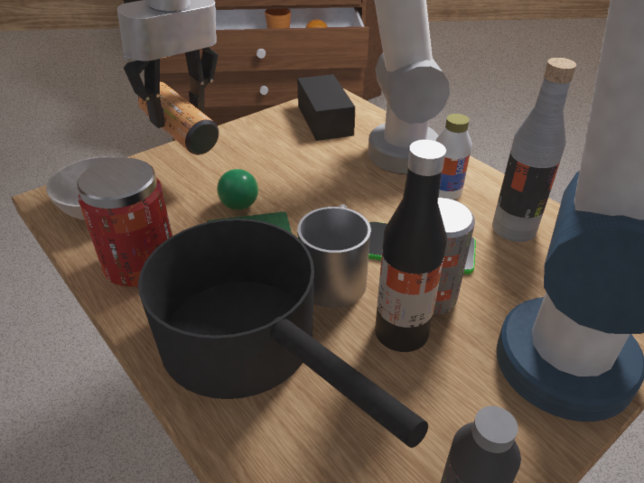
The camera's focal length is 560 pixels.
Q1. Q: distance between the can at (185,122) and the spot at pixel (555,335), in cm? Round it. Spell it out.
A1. fifty-three centimetres

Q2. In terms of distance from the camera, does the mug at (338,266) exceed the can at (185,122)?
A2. no

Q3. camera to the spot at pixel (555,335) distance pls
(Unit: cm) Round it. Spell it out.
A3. fifty-two centimetres

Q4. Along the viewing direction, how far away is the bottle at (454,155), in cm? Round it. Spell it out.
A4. seventy-six centimetres

